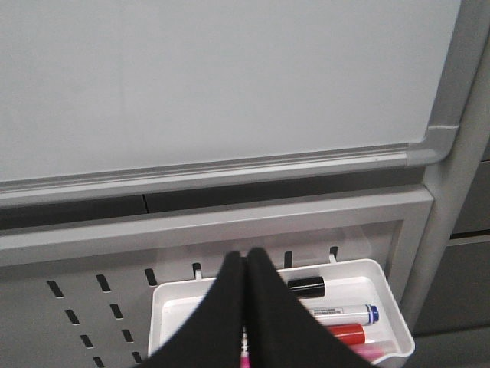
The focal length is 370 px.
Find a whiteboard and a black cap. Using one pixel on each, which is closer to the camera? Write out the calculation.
Whiteboard: at (191, 76), depth ≈ 21.5 cm
Black cap: at (308, 287), depth ≈ 33.2 cm
Depths: 21.5 < 33.2
Answer: whiteboard
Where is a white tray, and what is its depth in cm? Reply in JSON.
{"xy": [384, 285], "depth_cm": 31.7}
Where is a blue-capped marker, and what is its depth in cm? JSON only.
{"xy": [344, 313], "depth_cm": 30.8}
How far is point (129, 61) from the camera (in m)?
0.206
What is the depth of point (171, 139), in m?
0.239
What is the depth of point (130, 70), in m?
0.209
